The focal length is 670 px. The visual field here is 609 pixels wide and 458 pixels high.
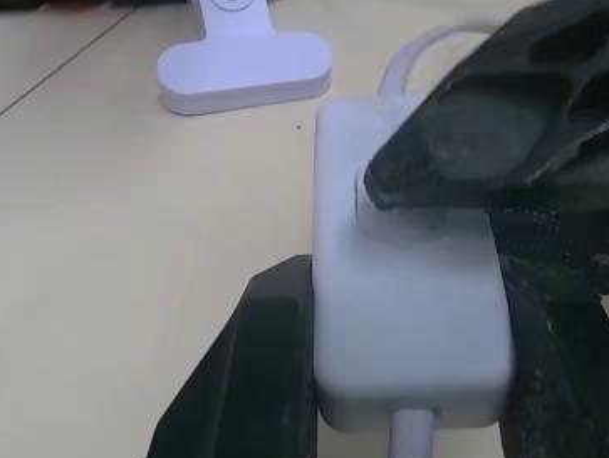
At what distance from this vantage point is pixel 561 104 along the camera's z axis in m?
0.070

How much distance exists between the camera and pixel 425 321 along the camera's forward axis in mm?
76

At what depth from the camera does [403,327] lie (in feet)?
0.250

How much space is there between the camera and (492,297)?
0.253 feet

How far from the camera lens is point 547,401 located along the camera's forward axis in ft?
0.219

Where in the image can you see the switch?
[405, 289]

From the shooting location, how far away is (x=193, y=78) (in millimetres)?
276

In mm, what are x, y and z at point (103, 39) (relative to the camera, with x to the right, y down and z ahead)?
(-100, -95, 333)

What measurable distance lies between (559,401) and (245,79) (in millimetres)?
232

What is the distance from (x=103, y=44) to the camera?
32.9 cm

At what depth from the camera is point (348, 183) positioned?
0.088m

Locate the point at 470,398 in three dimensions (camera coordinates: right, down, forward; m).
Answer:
(0.019, 0.019, 0.075)

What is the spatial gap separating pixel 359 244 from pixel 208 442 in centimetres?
3.1

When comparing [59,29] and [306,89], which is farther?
[59,29]

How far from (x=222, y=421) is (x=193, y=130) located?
223 mm

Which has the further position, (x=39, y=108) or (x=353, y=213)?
(x=39, y=108)

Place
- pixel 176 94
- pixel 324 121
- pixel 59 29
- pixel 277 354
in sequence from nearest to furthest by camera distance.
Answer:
1. pixel 277 354
2. pixel 324 121
3. pixel 176 94
4. pixel 59 29
